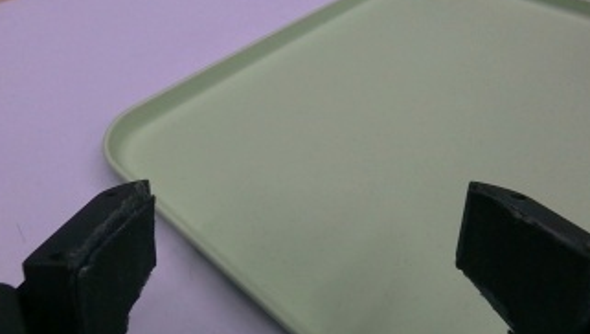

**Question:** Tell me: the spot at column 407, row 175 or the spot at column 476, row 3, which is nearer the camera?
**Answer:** spot at column 407, row 175

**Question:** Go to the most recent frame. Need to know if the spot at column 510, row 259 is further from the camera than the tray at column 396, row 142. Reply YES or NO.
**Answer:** NO

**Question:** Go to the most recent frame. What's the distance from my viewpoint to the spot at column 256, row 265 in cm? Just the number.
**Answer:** 18.0

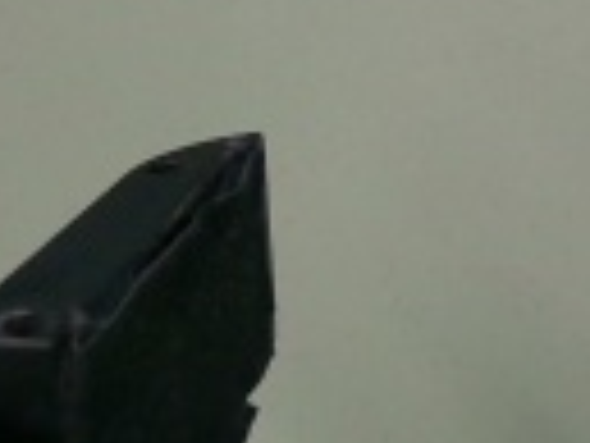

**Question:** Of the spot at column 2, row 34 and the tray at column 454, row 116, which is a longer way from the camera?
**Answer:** spot at column 2, row 34

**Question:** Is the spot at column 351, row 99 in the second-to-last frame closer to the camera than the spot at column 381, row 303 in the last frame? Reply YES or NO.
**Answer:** NO

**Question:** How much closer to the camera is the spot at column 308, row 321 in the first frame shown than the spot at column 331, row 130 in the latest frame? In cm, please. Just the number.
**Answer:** 6.9

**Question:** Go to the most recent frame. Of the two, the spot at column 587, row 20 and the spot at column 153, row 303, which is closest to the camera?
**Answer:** spot at column 153, row 303

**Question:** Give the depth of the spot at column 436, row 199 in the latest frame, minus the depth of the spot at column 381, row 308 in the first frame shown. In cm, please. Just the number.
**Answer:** 4.3

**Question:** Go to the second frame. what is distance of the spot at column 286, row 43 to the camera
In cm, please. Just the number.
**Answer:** 25.5

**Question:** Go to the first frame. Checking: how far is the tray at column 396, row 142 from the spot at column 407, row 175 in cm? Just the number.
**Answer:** 2.5

